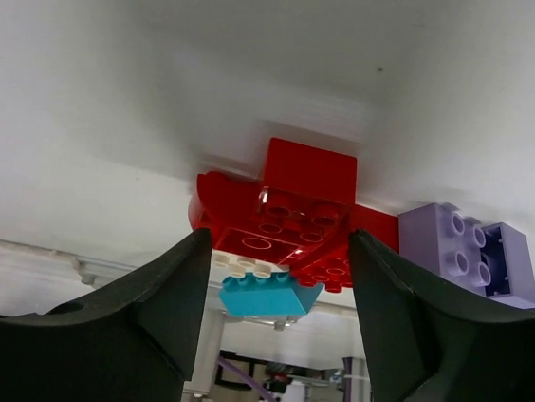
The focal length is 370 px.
Which wording, farther from or closer to, turns 'the lego near (248, 296) is ___ the lens than the lilac brick near (444, 242)' into an incorrect statement?

Closer to.

Suppose the picture is shown in a mirror. Does the lilac brick near (444, 242) then appear on the right?

No.

If the lego near (248, 296) were picked up and set down right beside the lilac brick near (444, 242), would it have moved mostly away from the camera or toward the camera?

Toward the camera.

If a box is put right beside the lego near (248, 296) on its left-hand side in the picture, is it horizontally closer to the lilac brick near (444, 242) than the lego near (248, 296) is?

No.

